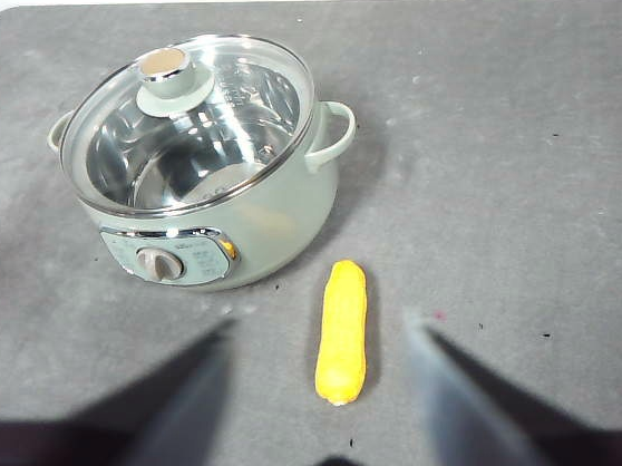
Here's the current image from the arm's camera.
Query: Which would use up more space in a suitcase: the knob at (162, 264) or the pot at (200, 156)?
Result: the pot
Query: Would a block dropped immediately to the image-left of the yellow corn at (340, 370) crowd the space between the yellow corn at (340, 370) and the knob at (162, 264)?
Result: yes
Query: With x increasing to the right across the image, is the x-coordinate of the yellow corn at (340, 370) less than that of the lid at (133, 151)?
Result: no
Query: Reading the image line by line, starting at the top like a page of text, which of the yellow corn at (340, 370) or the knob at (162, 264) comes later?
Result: the yellow corn
